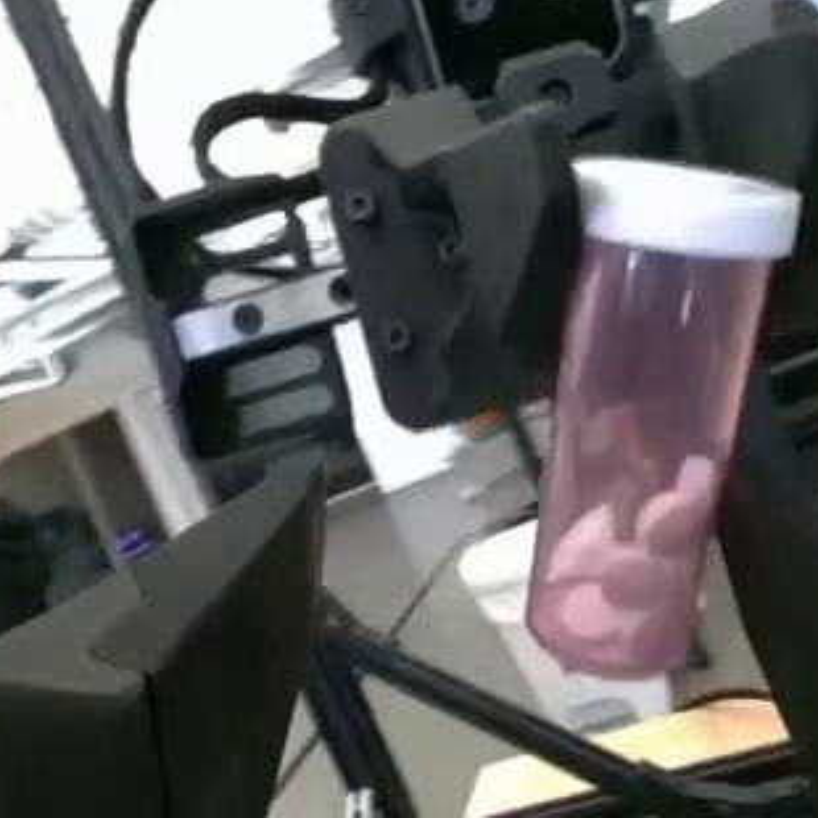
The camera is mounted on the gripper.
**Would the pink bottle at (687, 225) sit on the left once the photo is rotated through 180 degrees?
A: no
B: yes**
B

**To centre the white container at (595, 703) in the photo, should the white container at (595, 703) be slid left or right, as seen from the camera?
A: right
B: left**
B

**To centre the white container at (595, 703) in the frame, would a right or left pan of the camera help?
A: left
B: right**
B

